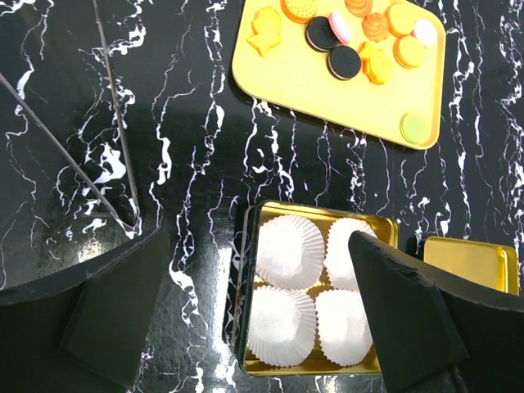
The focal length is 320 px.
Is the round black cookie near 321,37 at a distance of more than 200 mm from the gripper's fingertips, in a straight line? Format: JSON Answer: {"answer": true}
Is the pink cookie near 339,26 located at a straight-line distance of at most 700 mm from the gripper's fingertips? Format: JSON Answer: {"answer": true}
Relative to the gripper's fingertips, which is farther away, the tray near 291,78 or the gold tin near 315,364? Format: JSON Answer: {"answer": "tray"}
